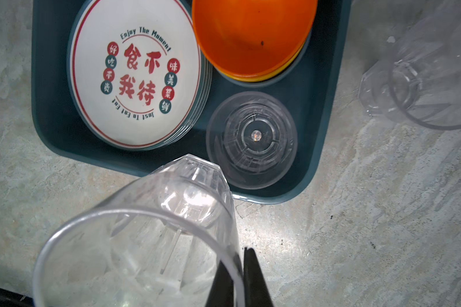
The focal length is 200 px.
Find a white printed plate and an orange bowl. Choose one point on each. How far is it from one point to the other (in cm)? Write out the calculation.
White printed plate: pixel (138, 65), depth ≈ 26.1 cm
Orange bowl: pixel (252, 14), depth ≈ 20.4 cm
Difference in the image plane ≈ 15.1 cm
Depth difference = 26.1 - 20.4 = 5.7 cm
Total distance = sqrt(difference in the image plane^2 + depth difference^2) = sqrt(15.1^2 + 5.7^2) = 16.1 cm
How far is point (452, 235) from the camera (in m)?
0.233
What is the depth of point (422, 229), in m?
0.239
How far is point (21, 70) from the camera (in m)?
0.338
